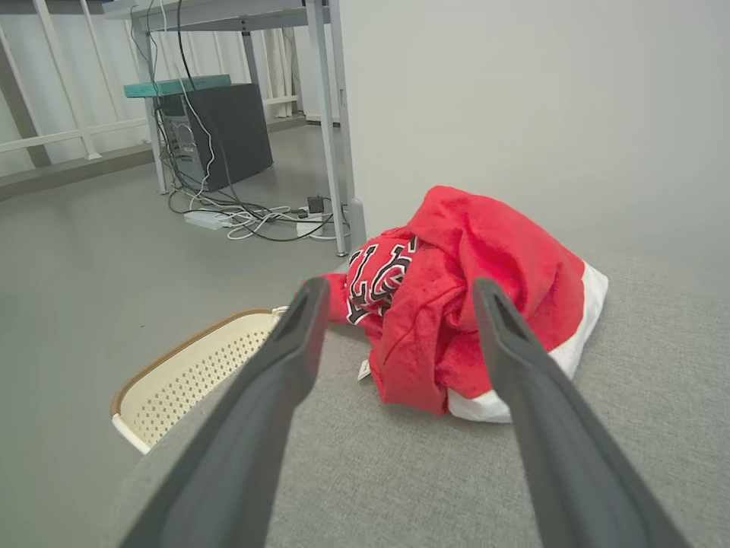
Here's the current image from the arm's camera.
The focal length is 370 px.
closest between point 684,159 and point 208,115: point 684,159
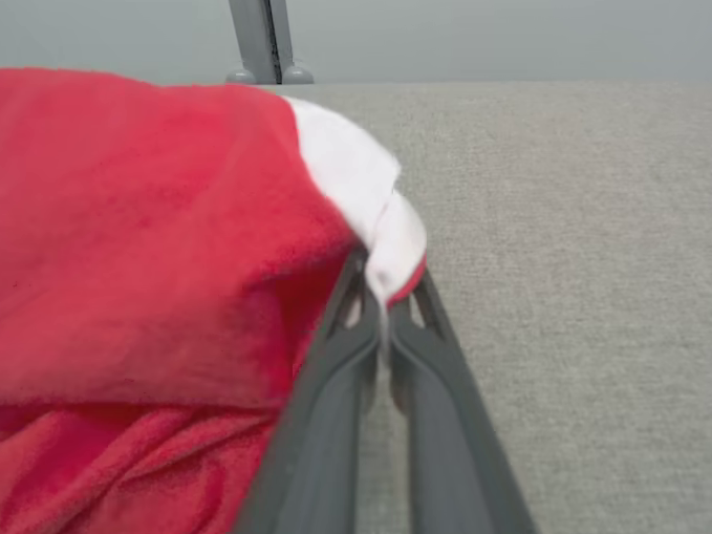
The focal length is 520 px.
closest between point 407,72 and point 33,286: point 33,286
